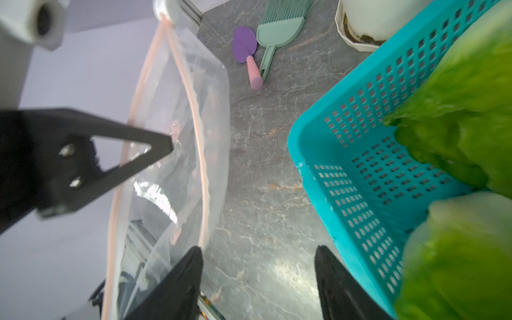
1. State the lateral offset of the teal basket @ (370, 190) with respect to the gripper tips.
15.3 cm right
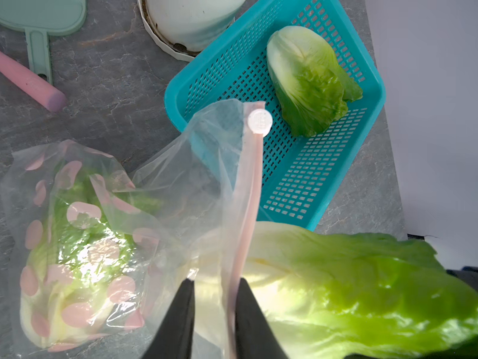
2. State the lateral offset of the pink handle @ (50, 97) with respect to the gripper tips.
18.7 cm left
